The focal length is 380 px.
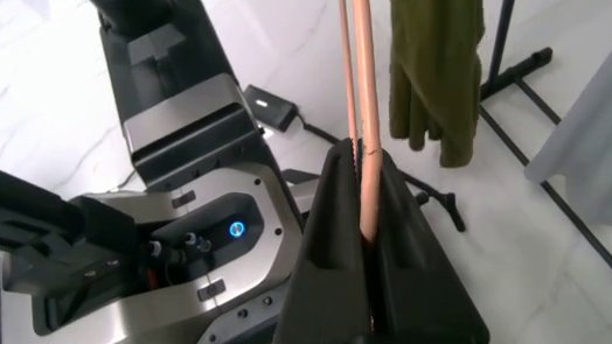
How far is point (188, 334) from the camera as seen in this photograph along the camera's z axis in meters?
0.36

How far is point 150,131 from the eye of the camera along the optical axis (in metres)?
0.45

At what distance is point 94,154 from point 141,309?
4.270 ft

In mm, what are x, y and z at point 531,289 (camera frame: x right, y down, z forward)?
(550, 287, 891)

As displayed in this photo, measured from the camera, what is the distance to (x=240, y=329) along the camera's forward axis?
0.36 metres

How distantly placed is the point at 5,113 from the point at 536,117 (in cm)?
208.0

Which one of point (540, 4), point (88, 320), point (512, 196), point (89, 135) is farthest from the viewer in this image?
point (89, 135)

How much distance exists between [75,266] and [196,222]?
0.13 m

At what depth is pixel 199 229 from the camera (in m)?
0.41

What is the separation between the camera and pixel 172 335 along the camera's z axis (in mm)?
348

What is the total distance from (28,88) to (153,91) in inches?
64.72

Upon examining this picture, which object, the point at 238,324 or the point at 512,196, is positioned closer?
the point at 238,324

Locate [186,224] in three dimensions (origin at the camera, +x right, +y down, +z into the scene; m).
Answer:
(-0.125, 0.055, 0.406)

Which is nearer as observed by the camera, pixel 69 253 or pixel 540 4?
pixel 69 253

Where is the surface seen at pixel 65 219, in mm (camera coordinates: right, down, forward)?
(-164, 33, 265)

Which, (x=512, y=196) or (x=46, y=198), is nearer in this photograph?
(x=46, y=198)

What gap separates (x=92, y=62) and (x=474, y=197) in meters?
1.62

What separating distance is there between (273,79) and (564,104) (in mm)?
927

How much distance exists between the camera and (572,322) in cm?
84.1

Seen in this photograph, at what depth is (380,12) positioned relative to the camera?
1347 millimetres

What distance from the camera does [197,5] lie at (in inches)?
20.74

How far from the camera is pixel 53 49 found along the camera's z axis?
177.9 cm

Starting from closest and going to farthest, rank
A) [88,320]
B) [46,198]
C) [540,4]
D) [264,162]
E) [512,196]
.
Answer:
[46,198] → [88,320] → [264,162] → [512,196] → [540,4]
